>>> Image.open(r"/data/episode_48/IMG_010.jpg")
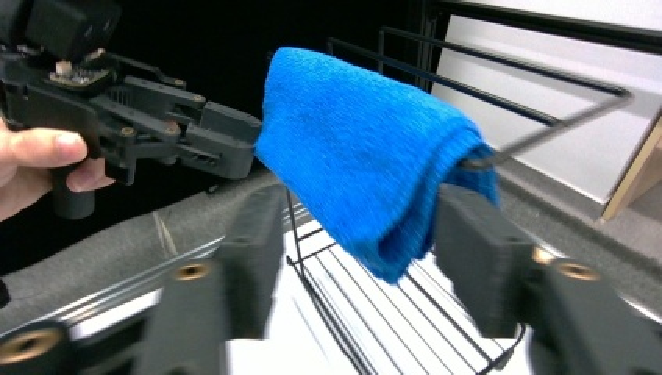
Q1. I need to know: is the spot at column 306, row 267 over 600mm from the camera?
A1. no

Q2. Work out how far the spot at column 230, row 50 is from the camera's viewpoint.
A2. 1093mm

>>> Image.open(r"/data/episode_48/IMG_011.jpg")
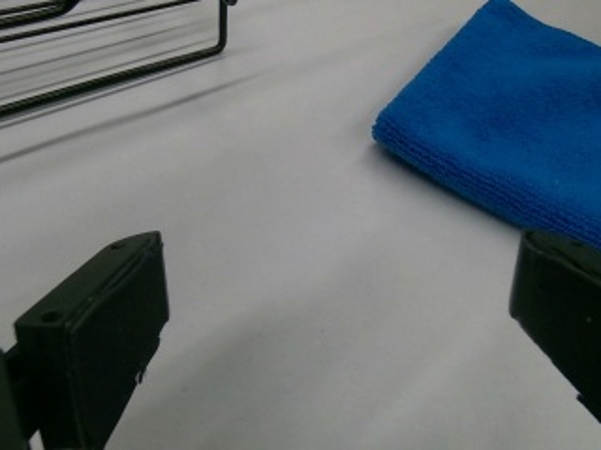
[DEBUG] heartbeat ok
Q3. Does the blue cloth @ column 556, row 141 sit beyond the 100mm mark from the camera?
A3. yes

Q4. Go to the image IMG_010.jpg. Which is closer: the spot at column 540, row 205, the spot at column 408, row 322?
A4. the spot at column 408, row 322

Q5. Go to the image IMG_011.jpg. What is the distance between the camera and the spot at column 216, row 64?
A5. 211mm

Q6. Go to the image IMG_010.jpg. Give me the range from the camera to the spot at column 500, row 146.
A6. 1443mm

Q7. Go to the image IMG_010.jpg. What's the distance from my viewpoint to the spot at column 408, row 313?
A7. 367mm

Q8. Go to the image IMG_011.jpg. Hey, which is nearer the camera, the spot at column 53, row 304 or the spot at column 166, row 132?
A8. the spot at column 53, row 304

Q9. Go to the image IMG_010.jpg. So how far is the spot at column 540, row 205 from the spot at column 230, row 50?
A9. 1261mm

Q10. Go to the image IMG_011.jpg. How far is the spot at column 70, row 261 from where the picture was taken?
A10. 137mm

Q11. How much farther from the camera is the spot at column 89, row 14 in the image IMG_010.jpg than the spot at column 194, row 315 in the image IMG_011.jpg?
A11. 38mm

